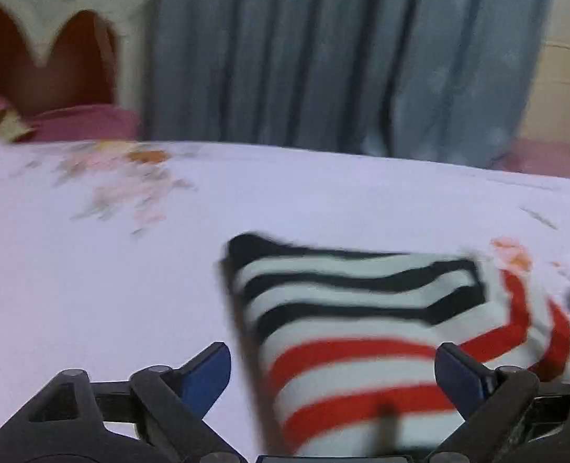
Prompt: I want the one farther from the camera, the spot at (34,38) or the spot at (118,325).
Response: Comparing how far the spot at (34,38) and the spot at (118,325) are from the camera, the farther is the spot at (34,38).

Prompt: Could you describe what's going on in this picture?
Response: A gripper with two dark fingers is positioned over a piece of patterned, folded fabric lying on a pale surface with faint flower designs. Behind it hangs a curtain, and a brown curved shape stands at the upper left.

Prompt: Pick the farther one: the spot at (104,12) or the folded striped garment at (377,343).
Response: Of the pair the spot at (104,12) and the folded striped garment at (377,343), the one farther out is the spot at (104,12).

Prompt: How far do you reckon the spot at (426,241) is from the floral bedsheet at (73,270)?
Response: The actual distance between the spot at (426,241) and the floral bedsheet at (73,270) is close to 306 mm.

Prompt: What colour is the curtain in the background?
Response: The curtain is a greyish blue.

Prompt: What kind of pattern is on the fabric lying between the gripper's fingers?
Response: Horizontal stripes

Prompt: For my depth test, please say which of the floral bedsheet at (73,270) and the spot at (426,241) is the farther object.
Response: Comparing the spot at (426,241) and the floral bedsheet at (73,270), the more distant object is the spot at (426,241).

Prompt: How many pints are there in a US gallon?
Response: There are eight pints in a US gallon.

